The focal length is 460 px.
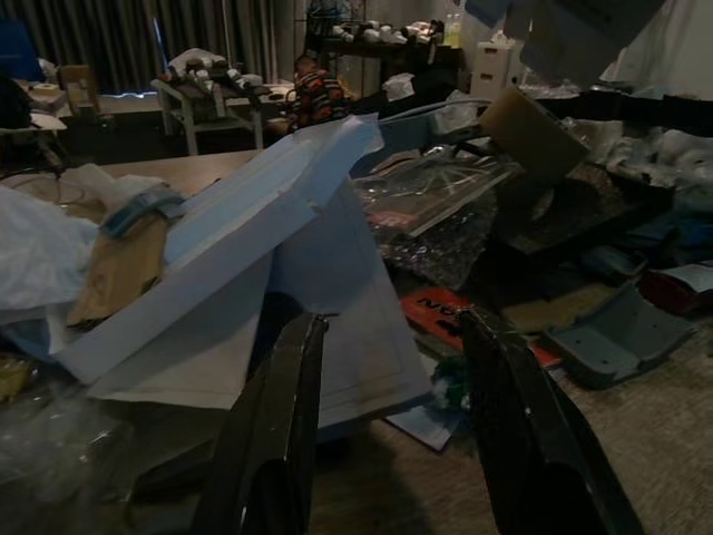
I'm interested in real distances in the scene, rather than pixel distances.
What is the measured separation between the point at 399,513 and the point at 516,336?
0.10m

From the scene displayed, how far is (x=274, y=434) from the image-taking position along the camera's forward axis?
68 millimetres

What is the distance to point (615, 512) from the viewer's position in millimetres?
62

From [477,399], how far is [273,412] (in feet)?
0.14

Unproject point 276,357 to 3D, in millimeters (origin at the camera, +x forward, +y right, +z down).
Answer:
(83, -16, 16)

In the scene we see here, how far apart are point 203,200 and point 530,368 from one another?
0.21m

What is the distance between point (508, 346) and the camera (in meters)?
0.09

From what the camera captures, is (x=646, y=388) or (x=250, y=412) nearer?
(x=250, y=412)

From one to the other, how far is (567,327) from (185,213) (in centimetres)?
21.8

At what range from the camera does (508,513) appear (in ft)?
0.25

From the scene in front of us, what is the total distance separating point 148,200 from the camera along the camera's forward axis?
22.4cm

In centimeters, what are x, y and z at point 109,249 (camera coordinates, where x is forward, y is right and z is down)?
(20.8, -11.5, -0.8)

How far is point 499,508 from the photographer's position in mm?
81

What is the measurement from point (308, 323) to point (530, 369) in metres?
0.04

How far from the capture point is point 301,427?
2.90 inches

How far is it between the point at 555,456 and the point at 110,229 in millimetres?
214

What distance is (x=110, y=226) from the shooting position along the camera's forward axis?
21.5cm

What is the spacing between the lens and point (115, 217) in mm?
217

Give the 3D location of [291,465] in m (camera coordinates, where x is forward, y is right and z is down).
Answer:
(0.067, -0.010, 0.029)
